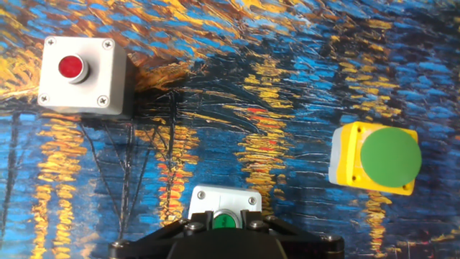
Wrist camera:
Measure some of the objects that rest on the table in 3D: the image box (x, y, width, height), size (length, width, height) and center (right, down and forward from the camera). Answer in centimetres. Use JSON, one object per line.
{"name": "white box red button", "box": [37, 36, 97, 79], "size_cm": [7.7, 7.7, 9.5], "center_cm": [-15.5, -5.3, 37.0]}

